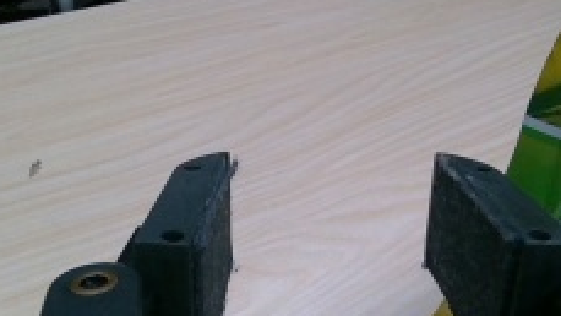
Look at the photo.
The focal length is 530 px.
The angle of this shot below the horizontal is 38°.
